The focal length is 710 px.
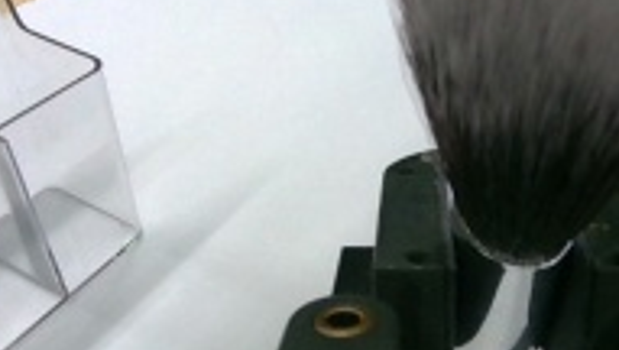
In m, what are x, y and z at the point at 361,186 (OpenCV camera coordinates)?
(0.026, 0.005, 0.335)

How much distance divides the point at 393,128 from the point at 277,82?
75mm

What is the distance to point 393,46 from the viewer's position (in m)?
0.425

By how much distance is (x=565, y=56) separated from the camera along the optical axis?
5.9cm

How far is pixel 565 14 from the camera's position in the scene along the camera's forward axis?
5.9 centimetres

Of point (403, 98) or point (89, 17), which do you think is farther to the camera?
point (89, 17)

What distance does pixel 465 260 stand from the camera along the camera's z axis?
0.081 metres

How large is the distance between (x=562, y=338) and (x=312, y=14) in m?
0.394

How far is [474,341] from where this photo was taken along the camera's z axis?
0.086m

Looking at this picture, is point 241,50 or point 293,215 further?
point 241,50

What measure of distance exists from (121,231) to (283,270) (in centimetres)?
6.7

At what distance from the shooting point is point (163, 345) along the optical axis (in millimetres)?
274

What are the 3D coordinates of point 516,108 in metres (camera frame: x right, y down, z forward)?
(0.019, -0.006, 0.062)

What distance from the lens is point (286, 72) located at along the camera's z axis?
40.7 cm

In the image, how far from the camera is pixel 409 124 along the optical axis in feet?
1.209

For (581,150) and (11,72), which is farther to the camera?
(11,72)

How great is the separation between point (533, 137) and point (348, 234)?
25.0cm

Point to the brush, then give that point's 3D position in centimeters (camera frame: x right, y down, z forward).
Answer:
[536, 30], at (2.0, -1.3, 5.9)
